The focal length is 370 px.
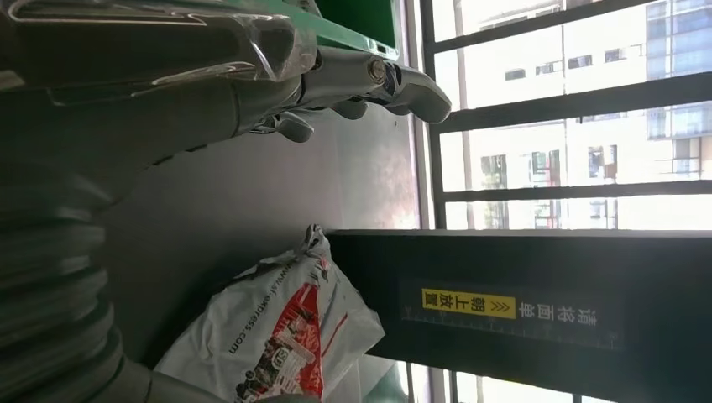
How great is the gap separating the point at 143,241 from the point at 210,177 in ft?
0.28

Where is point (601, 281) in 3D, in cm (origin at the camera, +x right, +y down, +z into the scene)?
(22.9, 7.2, 33.7)

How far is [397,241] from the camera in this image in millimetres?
448

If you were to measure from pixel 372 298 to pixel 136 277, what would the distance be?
0.929ft

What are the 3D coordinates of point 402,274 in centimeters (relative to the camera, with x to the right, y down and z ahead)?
(5.7, 8.5, 44.6)

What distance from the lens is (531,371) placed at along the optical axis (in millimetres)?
376

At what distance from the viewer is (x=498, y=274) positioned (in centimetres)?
38.5

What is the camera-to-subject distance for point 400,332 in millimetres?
454

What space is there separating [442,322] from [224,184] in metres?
0.29

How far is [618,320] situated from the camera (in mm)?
333

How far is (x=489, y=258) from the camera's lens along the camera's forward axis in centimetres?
38.9

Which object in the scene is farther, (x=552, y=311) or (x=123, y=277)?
(x=552, y=311)

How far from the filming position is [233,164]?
0.36m

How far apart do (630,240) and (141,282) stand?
411mm

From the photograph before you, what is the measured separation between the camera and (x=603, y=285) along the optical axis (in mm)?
337

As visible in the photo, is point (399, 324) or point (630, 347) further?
point (399, 324)
